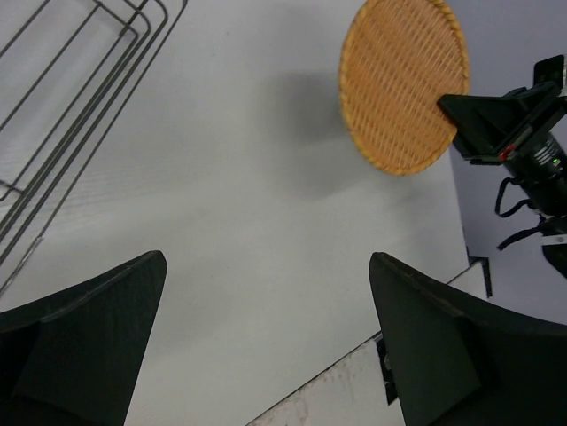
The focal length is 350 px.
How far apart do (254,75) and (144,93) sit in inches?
5.85

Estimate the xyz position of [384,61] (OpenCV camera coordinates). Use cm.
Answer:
(9.8, -14.7, 32.2)

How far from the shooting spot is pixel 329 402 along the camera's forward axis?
0.51 meters

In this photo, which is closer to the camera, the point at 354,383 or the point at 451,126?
the point at 451,126

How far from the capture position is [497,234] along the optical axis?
751 mm

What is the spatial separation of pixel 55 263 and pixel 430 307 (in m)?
0.34

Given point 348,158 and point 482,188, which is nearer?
point 348,158

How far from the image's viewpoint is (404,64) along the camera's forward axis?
33.6 centimetres

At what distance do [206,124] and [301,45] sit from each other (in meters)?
0.20

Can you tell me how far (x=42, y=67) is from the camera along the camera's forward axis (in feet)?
1.03

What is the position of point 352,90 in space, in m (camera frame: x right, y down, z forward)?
(0.064, -0.113, 0.303)

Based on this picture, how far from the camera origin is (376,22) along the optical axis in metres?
0.30

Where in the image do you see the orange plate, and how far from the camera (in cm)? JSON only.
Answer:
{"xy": [403, 84], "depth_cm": 34.1}

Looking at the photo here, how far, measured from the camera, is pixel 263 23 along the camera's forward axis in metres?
0.47

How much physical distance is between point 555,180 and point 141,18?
0.49 meters

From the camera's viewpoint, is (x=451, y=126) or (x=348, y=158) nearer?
(x=451, y=126)

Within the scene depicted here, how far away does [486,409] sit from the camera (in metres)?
0.07

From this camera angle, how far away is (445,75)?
359mm
